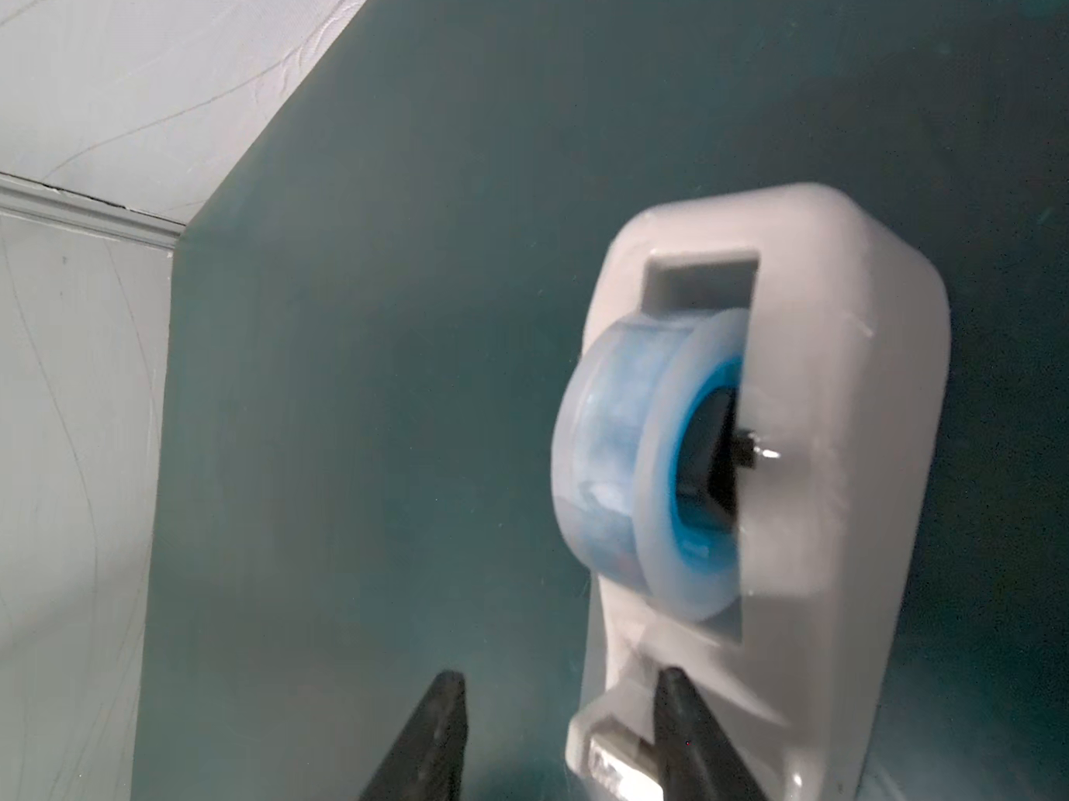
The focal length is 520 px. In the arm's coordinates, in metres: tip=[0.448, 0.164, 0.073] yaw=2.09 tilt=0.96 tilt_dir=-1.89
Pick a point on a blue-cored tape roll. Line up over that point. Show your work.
Blue-cored tape roll: at (627, 452)
Going straight down, the gripper lands at: (637, 672)
Error right in the picture ≈ 0.023 m
Error up in the picture ≈ 0.041 m
Picture right, in the arm's axes = (cos(yaw), sin(yaw)) = (cos(2.09), sin(2.09)) = (-0.496, 0.868)
Picture up, in the arm's axes = (-sin(yaw), cos(yaw)) = (-0.868, -0.496)
Move = error right × picture right + error up × picture up = 0.023 × (-0.496, 0.868) + 0.041 × (-0.868, -0.496) = (-0.047, 0.000) m
Goal = tip + move = (0.448, 0.164) + (-0.047, 0.000) = (0.401, 0.164) m
Length of the move = √((-0.047)² + 0.000²) = 0.047 m
Lined up already (within 0.02 m)? 0.047 ≥ 0.02, so no
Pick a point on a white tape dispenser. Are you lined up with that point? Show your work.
White tape dispenser: at (837, 436)
Going straight down, the gripper lands at: (637, 672)
Error right in the picture ≈ 0.049 m
Error up in the picture ≈ 0.043 m
Picture right, in the arm's axes = (cos(yaw), sin(yaw)) = (cos(2.09), sin(2.09)) = (-0.496, 0.868)
Picture up, in the arm's axes = (-sin(yaw), cos(yaw)) = (-0.868, -0.496)
Move = error right × picture right + error up × picture up = 0.049 × (-0.496, 0.868) + 0.043 × (-0.868, -0.496) = (-0.062, 0.021) m
Goal = tip + move = (0.448, 0.164) + (-0.062, 0.021) = (0.386, 0.185) m
Length of the move = √((-0.062)² + 0.021²) = 0.065 m
Lined up (within 0.02 m)? 0.065 ≥ 0.02, so no
